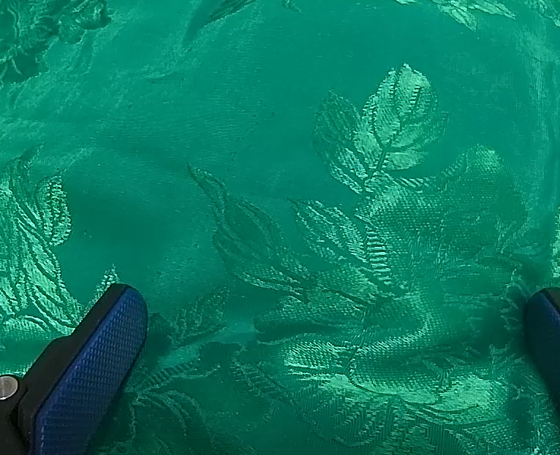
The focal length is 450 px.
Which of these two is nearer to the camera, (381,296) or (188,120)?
(381,296)

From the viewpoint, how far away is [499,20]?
5.49 inches

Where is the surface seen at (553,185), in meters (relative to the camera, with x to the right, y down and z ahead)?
(0.073, -0.010, 0.106)

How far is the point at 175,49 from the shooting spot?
13.5 cm

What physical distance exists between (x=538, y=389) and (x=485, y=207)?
0.047m

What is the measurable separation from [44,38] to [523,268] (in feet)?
0.574

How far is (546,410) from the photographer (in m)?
0.081

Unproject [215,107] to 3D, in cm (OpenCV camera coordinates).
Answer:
(-1.8, -3.3, 12.1)

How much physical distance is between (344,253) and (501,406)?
49mm

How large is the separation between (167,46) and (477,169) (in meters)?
0.103

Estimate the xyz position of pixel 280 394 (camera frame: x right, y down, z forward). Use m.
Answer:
(-0.001, 0.034, 0.086)

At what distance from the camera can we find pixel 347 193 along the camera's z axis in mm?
107

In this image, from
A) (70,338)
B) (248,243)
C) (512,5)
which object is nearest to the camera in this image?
(70,338)

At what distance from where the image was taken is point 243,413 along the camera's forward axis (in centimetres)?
8.5

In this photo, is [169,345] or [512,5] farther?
[512,5]

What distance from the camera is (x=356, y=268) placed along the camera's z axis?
0.323ft

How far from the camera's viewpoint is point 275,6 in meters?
0.143

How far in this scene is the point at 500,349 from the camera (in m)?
0.088

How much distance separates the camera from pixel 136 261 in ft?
0.330

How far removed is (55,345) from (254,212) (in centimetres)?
5.4

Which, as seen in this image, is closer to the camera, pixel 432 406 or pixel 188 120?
pixel 432 406

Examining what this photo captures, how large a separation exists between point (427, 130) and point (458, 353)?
60 millimetres

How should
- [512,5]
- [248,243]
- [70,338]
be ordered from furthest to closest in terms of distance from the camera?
1. [512,5]
2. [248,243]
3. [70,338]
